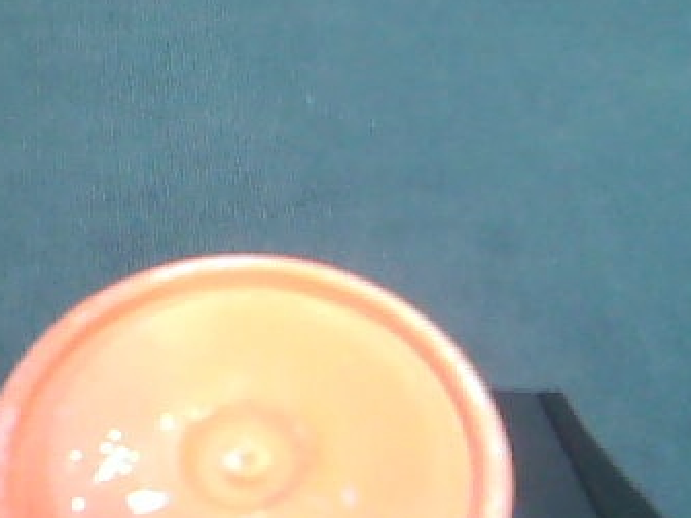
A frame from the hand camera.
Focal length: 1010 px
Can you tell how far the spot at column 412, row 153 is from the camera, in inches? The camera is 21.2in from the spot at column 412, row 153.
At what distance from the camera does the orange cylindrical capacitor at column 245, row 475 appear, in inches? Roughly 3.6in.
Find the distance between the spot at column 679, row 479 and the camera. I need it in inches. Depth: 17.7in.
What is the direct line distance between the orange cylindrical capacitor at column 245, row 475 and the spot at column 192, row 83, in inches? The distance is about 19.0in.
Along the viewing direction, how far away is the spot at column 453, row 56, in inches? Somewhere near 22.9in.
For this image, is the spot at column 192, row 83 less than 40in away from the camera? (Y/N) Y.
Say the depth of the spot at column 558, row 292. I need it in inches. Somewhere near 19.6in.
